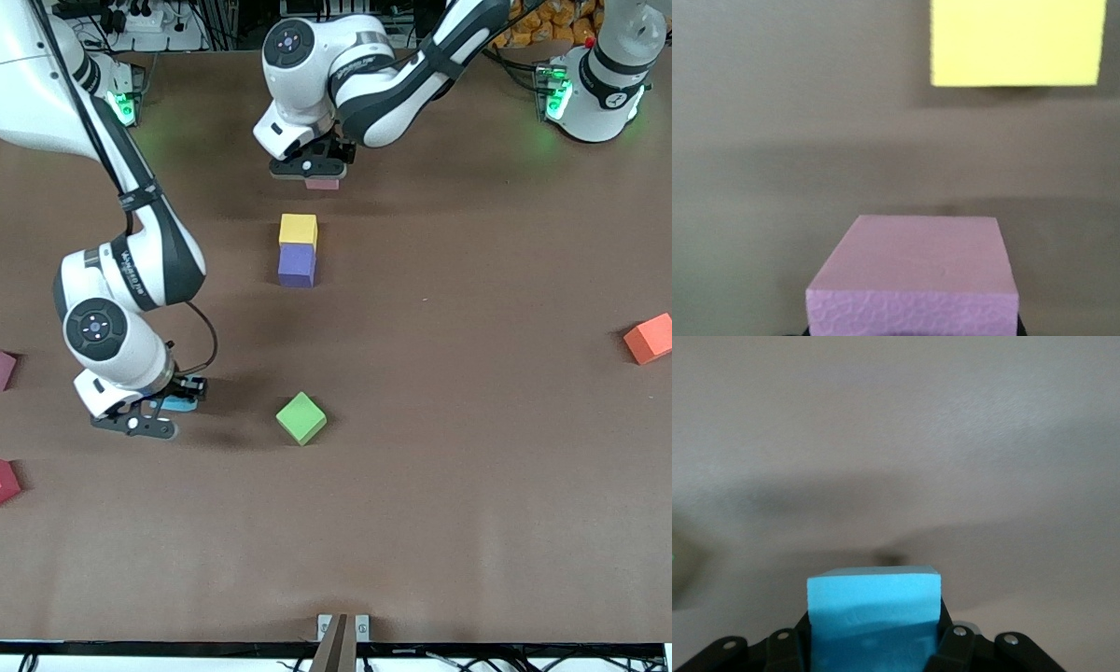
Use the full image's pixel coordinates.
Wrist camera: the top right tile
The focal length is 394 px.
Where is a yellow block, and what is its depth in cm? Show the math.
Location: (1022, 3)
Edges: (931, 6), (1105, 6)
Size in pixels = 1105 - 931 = 174 px
True size ≈ 6.2 cm
Depth = focal length * true size / size in pixels = 394 * 6.2 / 174 = 14.0 cm
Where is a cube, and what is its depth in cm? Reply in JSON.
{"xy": [913, 305], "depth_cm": 10.8}
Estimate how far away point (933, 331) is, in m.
0.11
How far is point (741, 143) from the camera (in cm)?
22.8
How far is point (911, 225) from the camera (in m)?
0.15
